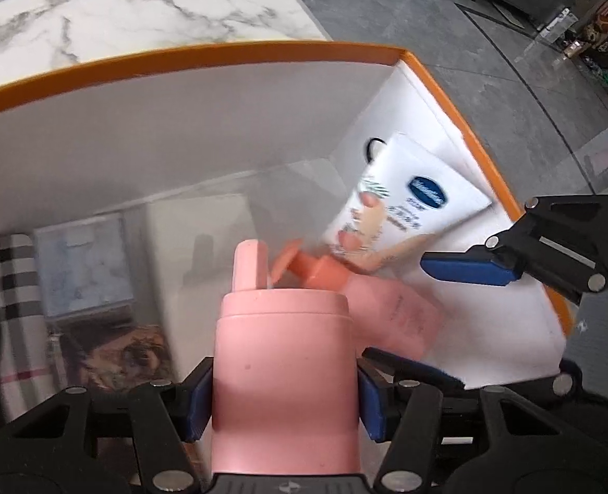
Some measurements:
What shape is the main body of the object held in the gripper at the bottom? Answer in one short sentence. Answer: Its body is roughly cylindrical.
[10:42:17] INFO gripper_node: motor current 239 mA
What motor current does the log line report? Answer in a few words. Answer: 239 mA
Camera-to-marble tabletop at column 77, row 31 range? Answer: about 10.4 inches
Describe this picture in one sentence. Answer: A black gripper with blue pads holds a pink container over an open white box with an orange rim, which has a white tube, a pump bottle and other items inside.
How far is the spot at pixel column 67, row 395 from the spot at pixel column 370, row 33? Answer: about 55.3 inches
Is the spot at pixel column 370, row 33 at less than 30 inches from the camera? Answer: no
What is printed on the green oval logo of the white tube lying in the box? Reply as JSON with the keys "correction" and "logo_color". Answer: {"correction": "The oval logo on the white tube is dark blue, not green, and its lettering is too blurry to read with certainty.", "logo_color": "dark blue"}
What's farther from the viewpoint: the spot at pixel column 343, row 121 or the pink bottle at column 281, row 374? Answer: the spot at pixel column 343, row 121
